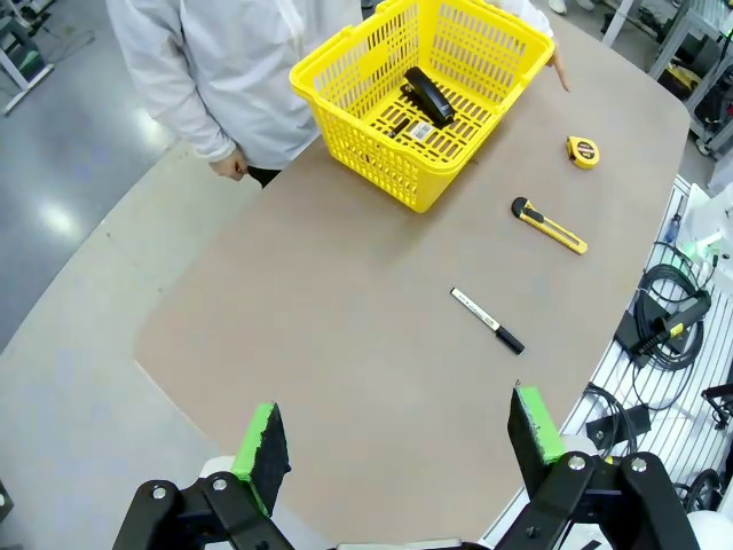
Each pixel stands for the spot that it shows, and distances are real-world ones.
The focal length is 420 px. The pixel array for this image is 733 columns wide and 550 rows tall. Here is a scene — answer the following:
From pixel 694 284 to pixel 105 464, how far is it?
198.9 cm

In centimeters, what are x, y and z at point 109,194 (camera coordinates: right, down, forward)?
(-121.2, -40.8, 167.3)

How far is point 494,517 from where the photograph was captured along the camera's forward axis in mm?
499

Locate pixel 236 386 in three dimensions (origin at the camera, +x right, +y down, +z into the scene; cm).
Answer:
(-18.4, 15.1, 55.9)

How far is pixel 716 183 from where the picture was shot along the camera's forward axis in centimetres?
164.4

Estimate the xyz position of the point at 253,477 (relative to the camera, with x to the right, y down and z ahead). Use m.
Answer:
(-0.030, 0.053, 0.101)

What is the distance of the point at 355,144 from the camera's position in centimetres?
55.7

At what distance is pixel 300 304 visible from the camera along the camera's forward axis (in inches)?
23.49

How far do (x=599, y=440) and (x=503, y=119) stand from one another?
0.62 m

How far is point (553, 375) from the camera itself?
562 millimetres

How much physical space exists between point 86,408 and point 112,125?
1433 mm

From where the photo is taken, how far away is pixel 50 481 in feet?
4.09

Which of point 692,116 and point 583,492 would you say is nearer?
point 583,492

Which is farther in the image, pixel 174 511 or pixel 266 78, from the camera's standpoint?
pixel 266 78

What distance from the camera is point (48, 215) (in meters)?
1.65

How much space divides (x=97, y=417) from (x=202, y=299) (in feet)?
4.00

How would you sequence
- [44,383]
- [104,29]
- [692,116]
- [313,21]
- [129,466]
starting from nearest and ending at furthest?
[313,21]
[129,466]
[44,383]
[692,116]
[104,29]

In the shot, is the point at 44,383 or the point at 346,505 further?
the point at 44,383

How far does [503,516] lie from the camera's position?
61.9 cm

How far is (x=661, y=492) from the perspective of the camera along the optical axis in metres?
0.07

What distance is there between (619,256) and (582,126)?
0.907 ft

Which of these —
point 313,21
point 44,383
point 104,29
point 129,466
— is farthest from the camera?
point 104,29

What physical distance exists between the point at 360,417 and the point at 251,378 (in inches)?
6.40
